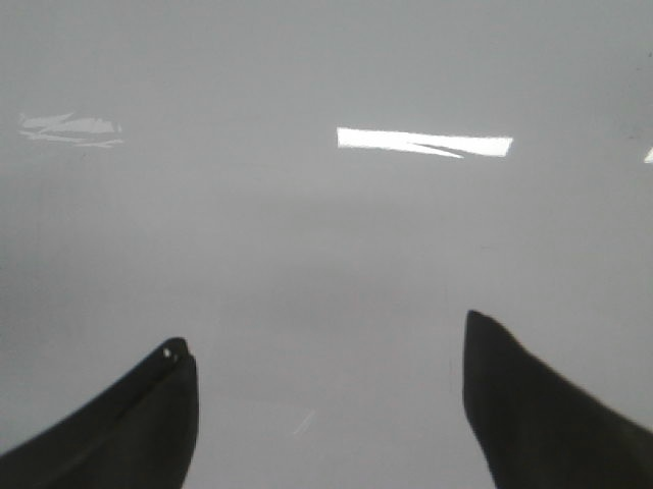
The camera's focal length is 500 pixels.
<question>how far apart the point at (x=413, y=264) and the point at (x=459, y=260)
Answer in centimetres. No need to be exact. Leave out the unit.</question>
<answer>4</answer>
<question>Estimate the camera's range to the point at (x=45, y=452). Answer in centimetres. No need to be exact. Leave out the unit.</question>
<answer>7</answer>
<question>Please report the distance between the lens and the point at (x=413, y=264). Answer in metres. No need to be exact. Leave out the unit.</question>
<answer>0.39</answer>
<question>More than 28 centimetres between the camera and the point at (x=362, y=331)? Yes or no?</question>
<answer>Yes.</answer>
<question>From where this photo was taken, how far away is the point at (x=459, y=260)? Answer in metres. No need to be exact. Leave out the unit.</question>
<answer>0.39</answer>
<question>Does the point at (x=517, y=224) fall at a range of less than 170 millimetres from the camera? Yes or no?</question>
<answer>No.</answer>
